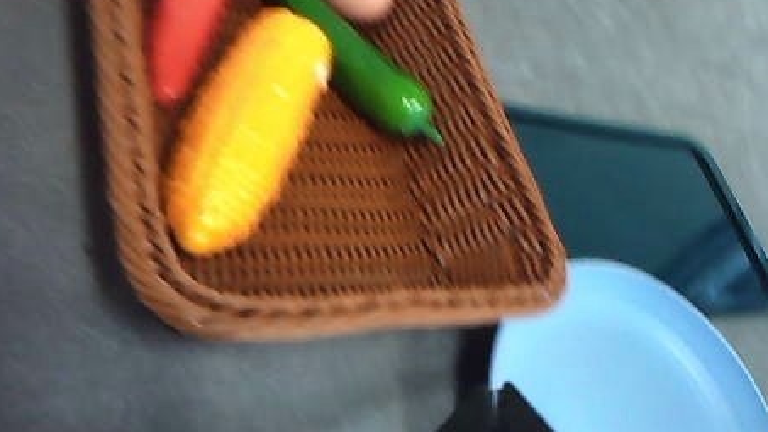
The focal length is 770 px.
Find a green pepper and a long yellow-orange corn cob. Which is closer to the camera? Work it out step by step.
Green pepper: at (350, 58), depth: about 40.9 cm
Long yellow-orange corn cob: at (248, 127), depth: about 32.1 cm
Comparison: 32.1 < 40.9
Closer to the camera: long yellow-orange corn cob
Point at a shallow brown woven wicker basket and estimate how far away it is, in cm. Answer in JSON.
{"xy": [367, 256], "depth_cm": 37.2}
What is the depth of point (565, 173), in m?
0.520
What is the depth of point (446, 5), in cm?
44.6
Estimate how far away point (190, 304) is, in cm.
25.2
